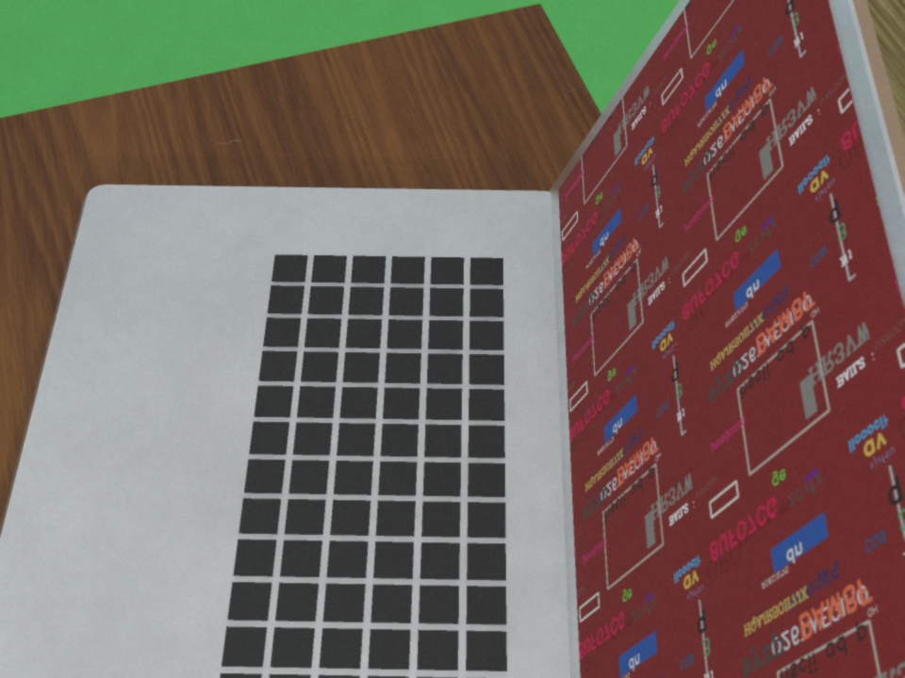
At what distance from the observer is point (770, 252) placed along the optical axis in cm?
40.4

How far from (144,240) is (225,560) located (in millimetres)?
180

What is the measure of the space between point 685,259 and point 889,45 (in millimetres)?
364

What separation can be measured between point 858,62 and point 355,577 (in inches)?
10.75

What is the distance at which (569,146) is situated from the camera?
2.145 feet

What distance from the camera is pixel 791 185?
40.1cm

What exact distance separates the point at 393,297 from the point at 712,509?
0.223 meters

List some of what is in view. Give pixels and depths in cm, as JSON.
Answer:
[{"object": "laptop", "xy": [497, 401], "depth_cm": 54.4}]

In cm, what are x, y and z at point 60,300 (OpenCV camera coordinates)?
(-18.5, -1.8, 57.7)

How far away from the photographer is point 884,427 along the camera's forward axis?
328mm

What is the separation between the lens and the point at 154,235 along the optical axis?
60.1 centimetres

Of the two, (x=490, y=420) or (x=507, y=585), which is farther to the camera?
(x=490, y=420)

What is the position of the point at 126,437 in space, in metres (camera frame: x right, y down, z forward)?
(-0.143, 0.043, 0.534)

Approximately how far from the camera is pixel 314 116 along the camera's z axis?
66.6cm

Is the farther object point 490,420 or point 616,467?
point 490,420

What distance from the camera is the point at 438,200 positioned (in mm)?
615

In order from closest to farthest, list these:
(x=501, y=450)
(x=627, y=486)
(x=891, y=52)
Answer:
(x=627, y=486), (x=501, y=450), (x=891, y=52)

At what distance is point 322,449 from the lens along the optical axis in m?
0.530
